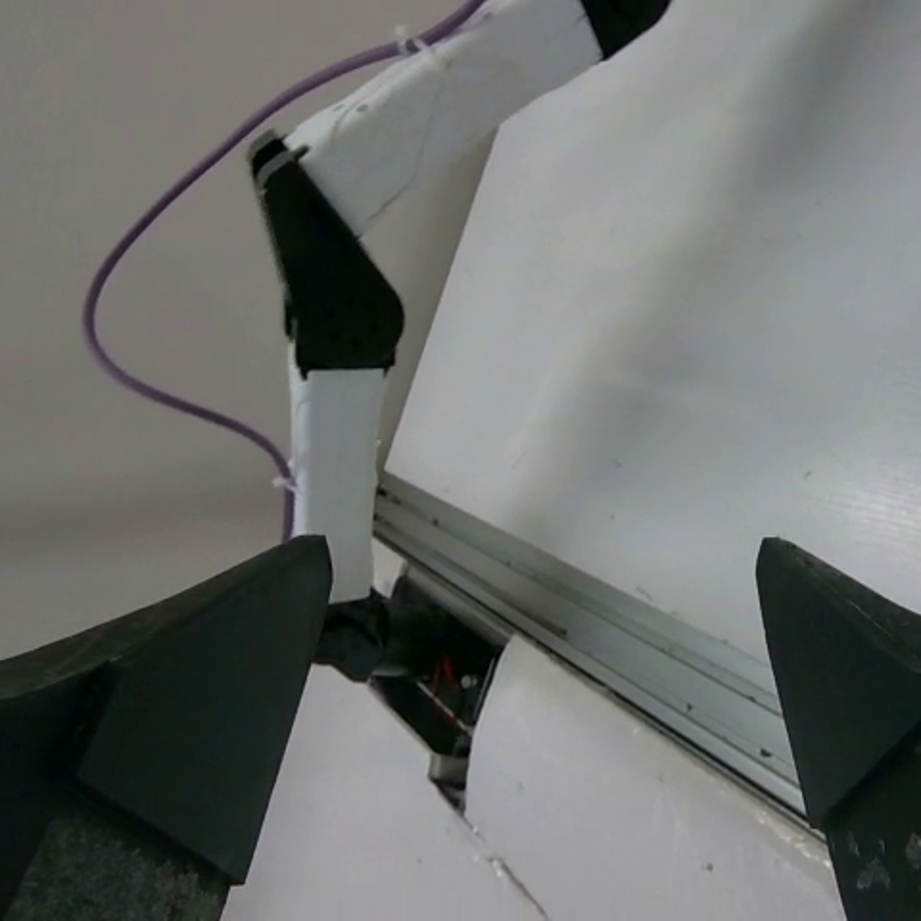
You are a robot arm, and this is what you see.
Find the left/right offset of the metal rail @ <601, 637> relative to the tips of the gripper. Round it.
right: 3 centimeters
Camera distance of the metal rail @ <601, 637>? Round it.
52 centimeters
